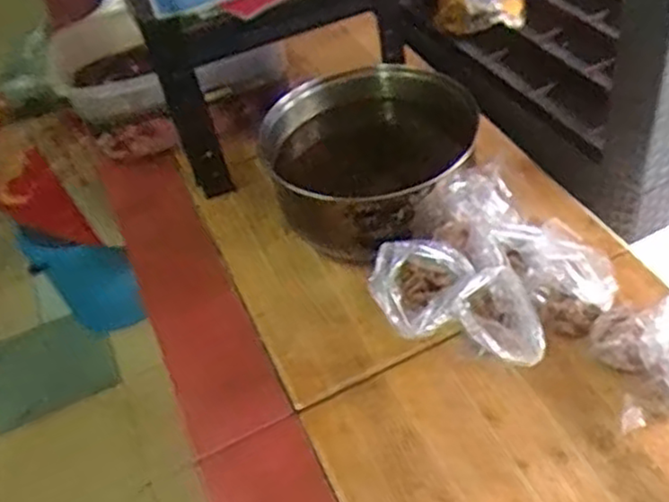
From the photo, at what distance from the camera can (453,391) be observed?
2.222ft

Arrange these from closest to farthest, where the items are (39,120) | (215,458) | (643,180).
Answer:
(215,458), (643,180), (39,120)

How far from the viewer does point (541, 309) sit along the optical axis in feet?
2.281

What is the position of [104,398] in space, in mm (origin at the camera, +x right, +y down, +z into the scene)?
(-512, 331, 1696)

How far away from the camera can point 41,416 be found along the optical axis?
176.3 centimetres

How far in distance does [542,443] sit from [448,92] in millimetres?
439

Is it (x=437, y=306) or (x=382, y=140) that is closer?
(x=437, y=306)

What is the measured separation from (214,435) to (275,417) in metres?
0.061

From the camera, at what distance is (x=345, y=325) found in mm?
749

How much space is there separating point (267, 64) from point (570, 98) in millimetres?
477

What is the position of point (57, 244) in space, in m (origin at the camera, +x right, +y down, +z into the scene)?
(-0.608, -0.016, 1.671)

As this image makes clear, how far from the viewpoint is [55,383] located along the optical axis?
1.786 meters

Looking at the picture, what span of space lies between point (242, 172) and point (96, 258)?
86.0cm

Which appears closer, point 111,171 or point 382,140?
point 382,140

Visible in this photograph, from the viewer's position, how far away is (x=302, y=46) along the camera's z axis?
1.149 meters

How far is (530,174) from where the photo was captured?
779mm

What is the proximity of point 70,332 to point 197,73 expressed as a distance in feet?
3.677

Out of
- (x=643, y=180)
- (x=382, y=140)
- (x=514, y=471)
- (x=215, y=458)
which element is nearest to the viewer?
(x=514, y=471)

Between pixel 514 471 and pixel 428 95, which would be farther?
pixel 428 95

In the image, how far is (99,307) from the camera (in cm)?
191.6

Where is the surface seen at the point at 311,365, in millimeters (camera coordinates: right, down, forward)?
(-22, 114, 724)

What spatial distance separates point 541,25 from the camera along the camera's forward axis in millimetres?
1258

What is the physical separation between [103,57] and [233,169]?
0.257 metres
